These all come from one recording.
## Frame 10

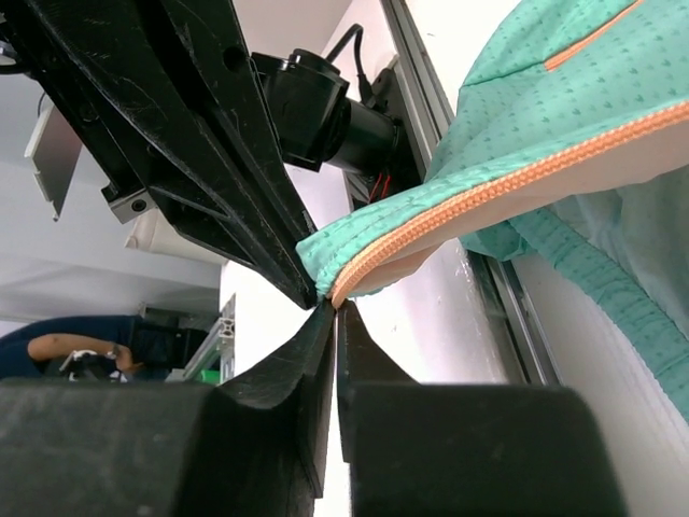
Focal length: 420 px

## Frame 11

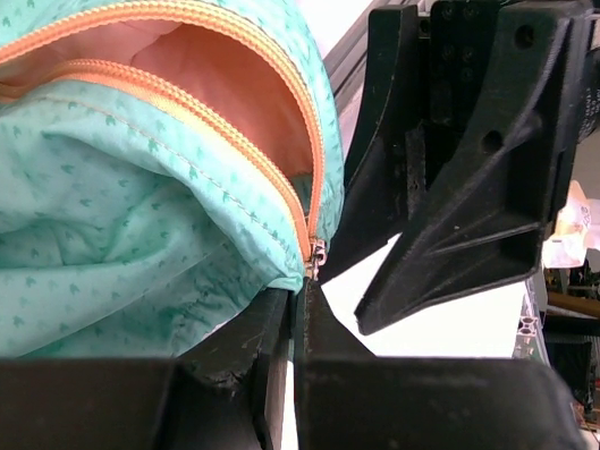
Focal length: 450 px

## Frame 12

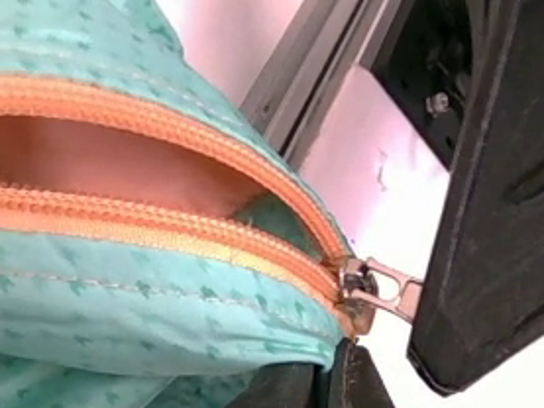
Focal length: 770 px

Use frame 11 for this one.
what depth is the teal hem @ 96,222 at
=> ~12.5cm
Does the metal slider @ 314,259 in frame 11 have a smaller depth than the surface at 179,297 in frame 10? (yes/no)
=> Yes
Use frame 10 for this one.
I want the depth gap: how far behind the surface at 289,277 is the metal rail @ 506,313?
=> ~12.7cm
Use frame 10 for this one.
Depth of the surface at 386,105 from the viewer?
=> ~43.8cm
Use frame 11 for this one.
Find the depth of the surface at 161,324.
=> ~13.6cm
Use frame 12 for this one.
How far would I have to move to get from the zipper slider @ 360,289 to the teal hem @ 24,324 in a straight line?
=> ~6.2cm
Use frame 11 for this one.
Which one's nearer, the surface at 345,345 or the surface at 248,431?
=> The surface at 248,431
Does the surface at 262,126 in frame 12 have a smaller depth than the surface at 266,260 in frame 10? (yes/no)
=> No
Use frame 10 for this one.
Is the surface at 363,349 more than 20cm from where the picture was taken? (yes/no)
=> No
